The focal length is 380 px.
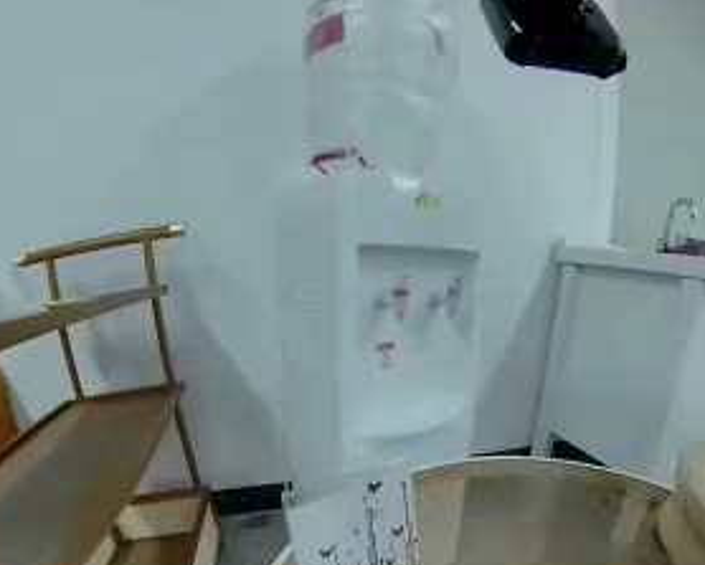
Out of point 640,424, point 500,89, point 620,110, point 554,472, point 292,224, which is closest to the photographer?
point 554,472

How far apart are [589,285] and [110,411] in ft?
4.22

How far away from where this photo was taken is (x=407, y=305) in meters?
0.62

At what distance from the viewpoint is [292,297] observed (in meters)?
0.72

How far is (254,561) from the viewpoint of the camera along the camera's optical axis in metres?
0.78

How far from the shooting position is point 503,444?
3.861 feet

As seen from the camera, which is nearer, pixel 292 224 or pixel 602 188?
pixel 292 224

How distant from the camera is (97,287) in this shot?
0.90m

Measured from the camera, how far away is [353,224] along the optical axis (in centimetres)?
55.7

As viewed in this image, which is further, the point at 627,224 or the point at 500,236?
the point at 627,224

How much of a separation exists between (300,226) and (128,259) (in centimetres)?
52.4

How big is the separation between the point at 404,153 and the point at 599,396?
880mm

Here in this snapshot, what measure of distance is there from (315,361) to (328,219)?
0.23m

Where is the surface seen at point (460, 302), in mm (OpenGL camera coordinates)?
(189, -31, -665)

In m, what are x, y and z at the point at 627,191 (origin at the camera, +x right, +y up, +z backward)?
(0.983, 0.392, -1.252)

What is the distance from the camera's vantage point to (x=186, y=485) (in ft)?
3.07

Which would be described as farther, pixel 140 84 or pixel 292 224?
pixel 140 84

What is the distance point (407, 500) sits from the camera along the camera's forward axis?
0.737ft

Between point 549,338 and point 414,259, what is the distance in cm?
81.3

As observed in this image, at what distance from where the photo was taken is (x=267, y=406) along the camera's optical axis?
100.1cm

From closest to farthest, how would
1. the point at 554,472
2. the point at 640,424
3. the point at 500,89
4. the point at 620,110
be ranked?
the point at 554,472 → the point at 640,424 → the point at 500,89 → the point at 620,110

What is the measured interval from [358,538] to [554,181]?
4.008 ft

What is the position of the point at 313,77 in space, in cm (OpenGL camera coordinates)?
(-7.0, 36.1, -67.4)
